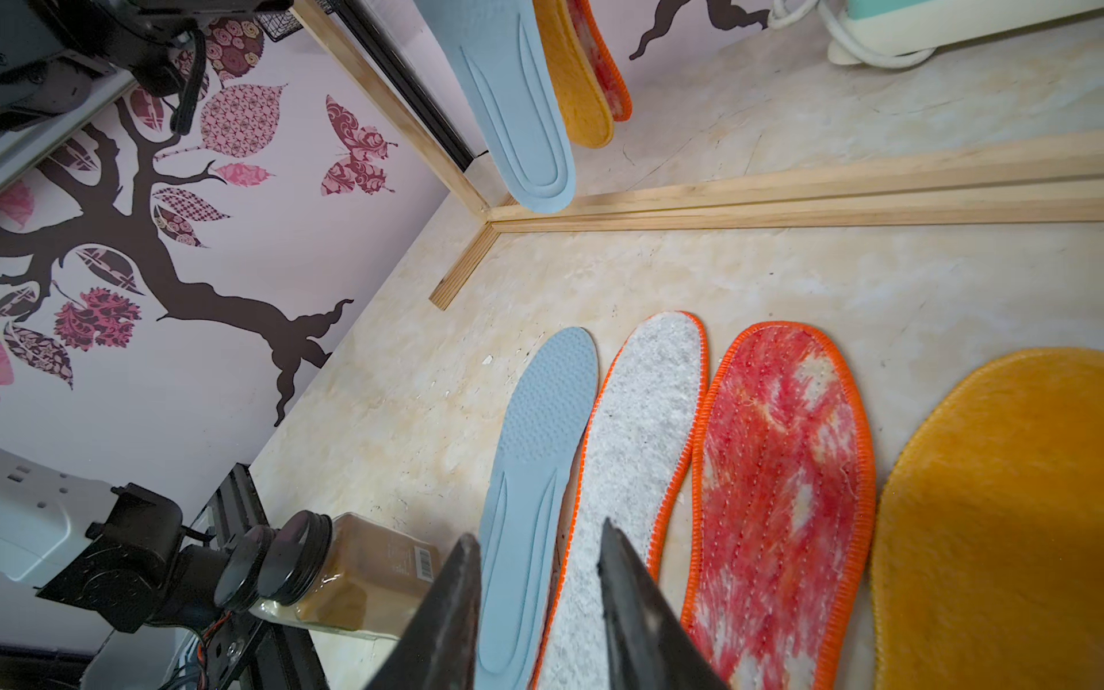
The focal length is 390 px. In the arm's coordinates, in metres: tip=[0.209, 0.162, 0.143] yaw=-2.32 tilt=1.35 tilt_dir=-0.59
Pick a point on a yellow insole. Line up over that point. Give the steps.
Yellow insole: at (986, 576)
Spot straight below the gripper: (707, 654)
Gap right in the picture ≈ 0.100 m
Gap up in the picture ≈ 0.010 m
Picture right, in the arm's axes = (cos(yaw), sin(yaw)) = (cos(-2.32), sin(-2.32)) = (-0.681, -0.732)
Picture up, in the arm's axes = (-sin(yaw), cos(yaw)) = (0.732, -0.681)
Move = gap right × picture right + gap up × picture up = 0.100 × (-0.681, -0.732) + 0.010 × (0.732, -0.681) = (-0.061, -0.080) m
Target = tip + move = (0.209, 0.162) + (-0.061, -0.080) = (0.148, 0.082) m
Length of the move = √((-0.061)² + (-0.080)²) = 0.101 m
Lined up to begin with (within 0.02 m)? 0.101 ≥ 0.02, so no
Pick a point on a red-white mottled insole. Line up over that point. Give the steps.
Red-white mottled insole: at (784, 456)
Spot straight below the gripper: (707, 654)
Gap right in the picture ≈ 0.060 m
Gap up in the picture ≈ 0.066 m
Picture right, in the arm's axes = (cos(yaw), sin(yaw)) = (cos(-2.32), sin(-2.32)) = (-0.681, -0.732)
Picture up, in the arm's axes = (-sin(yaw), cos(yaw)) = (0.732, -0.681)
Move = gap right × picture right + gap up × picture up = 0.060 × (-0.681, -0.732) + 0.066 × (0.732, -0.681) = (0.007, -0.089) m
Target = tip + move = (0.209, 0.162) + (0.007, -0.089) = (0.216, 0.073) m
Length of the move = √(0.007² + (-0.089)²) = 0.089 m
Lined up to begin with (within 0.02 m)? 0.089 ≥ 0.02, so no
